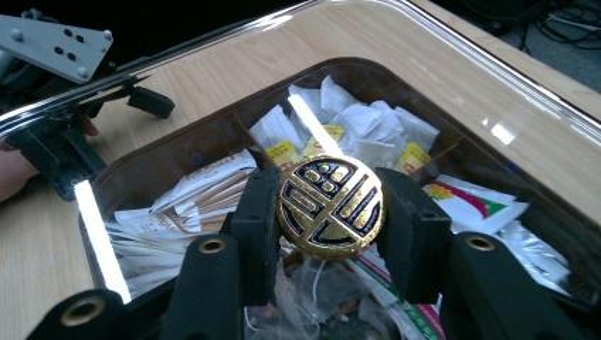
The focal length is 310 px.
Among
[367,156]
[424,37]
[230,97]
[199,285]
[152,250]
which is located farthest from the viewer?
[424,37]

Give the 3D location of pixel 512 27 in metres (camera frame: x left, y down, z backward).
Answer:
(-0.963, -0.645, -1.386)

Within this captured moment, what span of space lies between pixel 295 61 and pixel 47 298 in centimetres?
32.6

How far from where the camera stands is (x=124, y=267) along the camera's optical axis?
0.19m

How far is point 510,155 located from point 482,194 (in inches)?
4.06

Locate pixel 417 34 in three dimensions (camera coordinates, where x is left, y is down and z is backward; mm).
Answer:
(-149, -171, -389)

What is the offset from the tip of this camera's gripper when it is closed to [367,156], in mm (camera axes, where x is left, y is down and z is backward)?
(-41, -16, -113)

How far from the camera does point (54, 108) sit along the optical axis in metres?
0.23

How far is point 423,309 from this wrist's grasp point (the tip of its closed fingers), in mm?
107

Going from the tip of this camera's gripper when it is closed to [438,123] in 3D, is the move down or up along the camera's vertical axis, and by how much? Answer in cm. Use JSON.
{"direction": "up", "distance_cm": 4.2}

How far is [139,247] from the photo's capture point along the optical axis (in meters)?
0.19

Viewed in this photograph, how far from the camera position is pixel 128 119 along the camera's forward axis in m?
0.34

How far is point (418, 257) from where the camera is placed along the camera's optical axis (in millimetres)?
72

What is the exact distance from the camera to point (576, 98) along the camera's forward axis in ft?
1.02

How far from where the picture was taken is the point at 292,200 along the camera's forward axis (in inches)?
3.60

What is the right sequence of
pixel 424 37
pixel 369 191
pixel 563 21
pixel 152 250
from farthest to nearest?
1. pixel 563 21
2. pixel 424 37
3. pixel 152 250
4. pixel 369 191

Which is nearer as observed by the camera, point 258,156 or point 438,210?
point 438,210

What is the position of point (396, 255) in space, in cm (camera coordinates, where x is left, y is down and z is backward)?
(-2.5, 2.3, -8.0)

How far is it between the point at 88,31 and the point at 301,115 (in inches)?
6.55

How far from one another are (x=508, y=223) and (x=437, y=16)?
0.33m

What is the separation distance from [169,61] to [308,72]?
0.22m

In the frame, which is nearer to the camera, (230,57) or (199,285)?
(199,285)

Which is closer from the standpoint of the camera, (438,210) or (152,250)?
(438,210)

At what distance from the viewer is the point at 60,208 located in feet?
0.91

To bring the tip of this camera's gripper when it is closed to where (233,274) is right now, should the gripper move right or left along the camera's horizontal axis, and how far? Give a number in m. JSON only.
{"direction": "left", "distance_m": 0.021}

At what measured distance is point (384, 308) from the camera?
164 mm

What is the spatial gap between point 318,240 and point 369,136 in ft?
0.55
